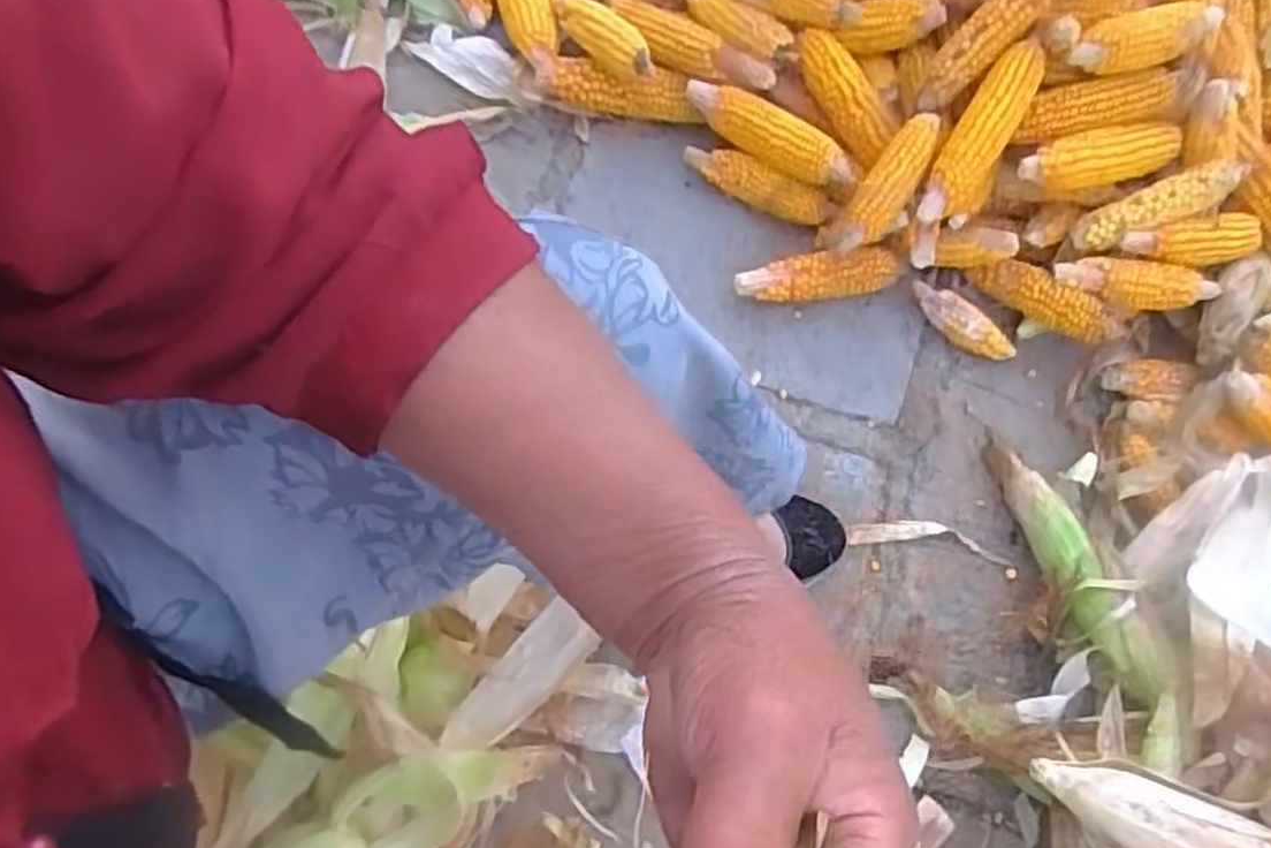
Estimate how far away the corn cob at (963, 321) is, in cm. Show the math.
Edge pixels: (918, 280), (999, 362)
Physical size ≈ 11.3 cm
Size in the image = √((999 − 918)² + (362 − 280)²) = 115 px
Focal length ≈ 910 px
Depth = focal length × physical size ÷ size in the image = 910 × 11.3 ÷ 115 = 89.4 cm
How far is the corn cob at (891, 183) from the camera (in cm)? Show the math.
Edge pixels: (935, 113), (845, 254)
Physical size ≈ 15.4 cm
Size in the image = √((935 − 845)² + (254 − 113)²) = 167 px
Depth = focal length × physical size ÷ size in the image = 910 × 15.4 ÷ 167 = 83.9 cm
